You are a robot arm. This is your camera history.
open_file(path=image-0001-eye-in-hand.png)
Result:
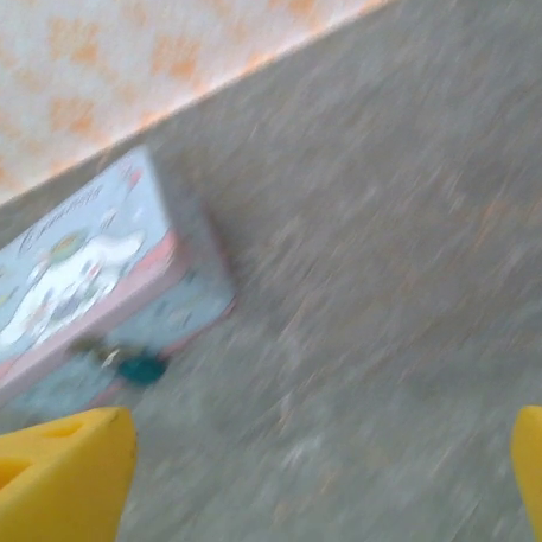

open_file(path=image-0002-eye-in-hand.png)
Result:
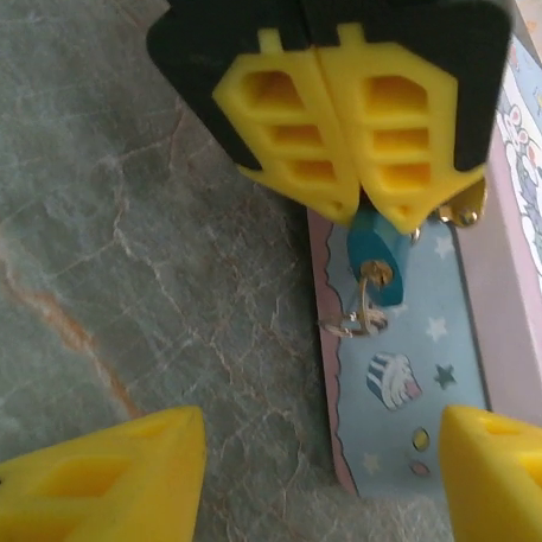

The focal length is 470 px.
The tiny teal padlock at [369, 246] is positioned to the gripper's right.
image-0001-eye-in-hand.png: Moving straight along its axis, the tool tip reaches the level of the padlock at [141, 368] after 7 inches.
